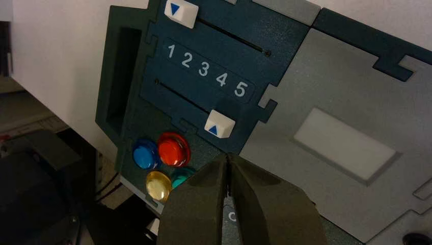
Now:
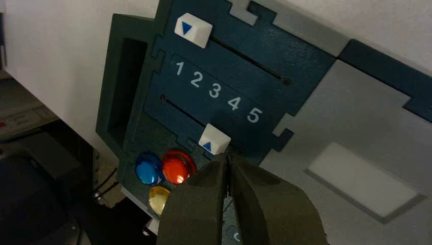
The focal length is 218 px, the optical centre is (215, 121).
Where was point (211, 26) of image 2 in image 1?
[197, 7]
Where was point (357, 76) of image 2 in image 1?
[330, 42]
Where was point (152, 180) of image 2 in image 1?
[149, 164]
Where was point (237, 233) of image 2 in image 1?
[232, 212]
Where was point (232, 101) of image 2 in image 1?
[220, 77]
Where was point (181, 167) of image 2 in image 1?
[176, 149]
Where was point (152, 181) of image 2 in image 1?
[148, 165]
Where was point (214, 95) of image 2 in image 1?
[203, 73]
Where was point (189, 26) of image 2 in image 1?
[177, 7]
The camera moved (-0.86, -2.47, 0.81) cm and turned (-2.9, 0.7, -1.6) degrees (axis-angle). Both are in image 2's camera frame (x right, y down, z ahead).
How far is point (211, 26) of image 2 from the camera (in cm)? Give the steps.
Match in image 1: (197, 7)
Lens distortion: small
With the camera's turn undone = (197, 7) rotated by (2.9, -0.7, 1.6) degrees = (197, -8)
Shift in y = -8 - 26 = -34 px
Pixels from centre = -8 - 121 = -129 px
Depth = (focal length × move down - pixels from centre × move ahead) / shift = (218 × (-2.47) - (-129) × 0.81) / (-34) = (-538.46 - (-104.49)) / (-34) = -433.97 / (-34) = 12.8 cm
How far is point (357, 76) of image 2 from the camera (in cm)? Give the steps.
Match in image 1: (330, 42)
Lens distortion: small
With the camera's turn undone = (330, 42) rotated by (2.9, -0.7, 1.6) degrees = (331, 33)
Shift in y = 33 - 76 = -43 px
Pixels from centre = 33 - 121 = -88 px
Depth = (focal length × move down - pixels from centre × move ahead) / shift = (218 × (-2.47) - (-88) × 0.81) / (-43) = (-538.46 - (-71.28)) / (-43) = -467.18 / (-43) = 10.9 cm
